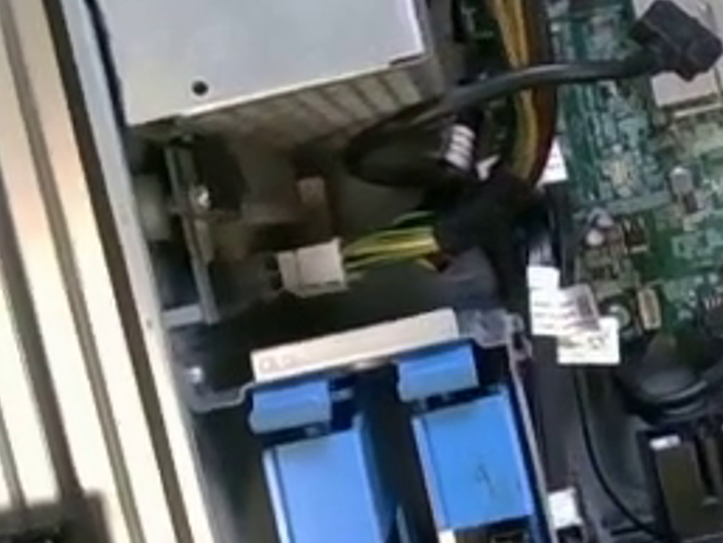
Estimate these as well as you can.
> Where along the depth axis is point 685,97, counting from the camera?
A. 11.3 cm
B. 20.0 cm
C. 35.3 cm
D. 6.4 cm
C.
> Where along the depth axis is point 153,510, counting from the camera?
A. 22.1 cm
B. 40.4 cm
B.
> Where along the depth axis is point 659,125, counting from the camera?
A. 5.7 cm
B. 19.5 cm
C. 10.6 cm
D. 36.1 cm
D.
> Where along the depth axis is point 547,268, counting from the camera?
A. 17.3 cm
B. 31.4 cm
B.
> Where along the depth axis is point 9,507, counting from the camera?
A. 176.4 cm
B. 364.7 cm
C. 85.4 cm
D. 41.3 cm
D.
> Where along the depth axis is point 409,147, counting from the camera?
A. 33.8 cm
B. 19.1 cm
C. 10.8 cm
A.
